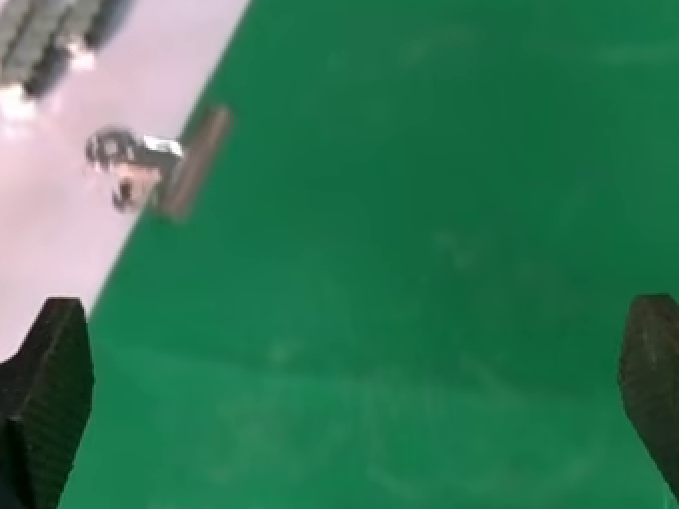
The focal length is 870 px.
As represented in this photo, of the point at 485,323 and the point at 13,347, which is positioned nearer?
the point at 485,323

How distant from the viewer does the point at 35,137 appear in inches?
26.35

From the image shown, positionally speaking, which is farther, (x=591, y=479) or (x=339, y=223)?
(x=339, y=223)

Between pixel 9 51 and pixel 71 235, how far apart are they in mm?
236

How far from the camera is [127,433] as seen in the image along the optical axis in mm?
316

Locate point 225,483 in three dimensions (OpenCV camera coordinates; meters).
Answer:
(-0.039, 0.079, 0.295)

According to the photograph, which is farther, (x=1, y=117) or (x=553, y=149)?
(x=1, y=117)

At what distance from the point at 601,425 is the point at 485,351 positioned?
0.048 metres

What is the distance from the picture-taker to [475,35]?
0.441 metres

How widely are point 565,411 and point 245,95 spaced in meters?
0.232

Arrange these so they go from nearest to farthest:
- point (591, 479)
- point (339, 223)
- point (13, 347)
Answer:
point (591, 479) < point (339, 223) < point (13, 347)

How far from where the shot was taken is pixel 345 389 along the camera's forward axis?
312 mm

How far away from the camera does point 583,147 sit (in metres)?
0.375

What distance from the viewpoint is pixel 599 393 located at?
29.6cm

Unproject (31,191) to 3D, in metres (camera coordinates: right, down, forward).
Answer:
(-0.226, -0.046, 0.626)

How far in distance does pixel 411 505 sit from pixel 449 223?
124 millimetres

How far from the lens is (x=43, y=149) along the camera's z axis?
65.6 cm

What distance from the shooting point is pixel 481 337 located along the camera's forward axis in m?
0.318

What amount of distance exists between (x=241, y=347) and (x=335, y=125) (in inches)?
5.07

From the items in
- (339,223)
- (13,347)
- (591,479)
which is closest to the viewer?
(591,479)

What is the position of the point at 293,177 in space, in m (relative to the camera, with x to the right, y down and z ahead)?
(-0.021, -0.034, 0.392)

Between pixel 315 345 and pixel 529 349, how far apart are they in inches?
3.07

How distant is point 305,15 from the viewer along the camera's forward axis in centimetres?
47.6
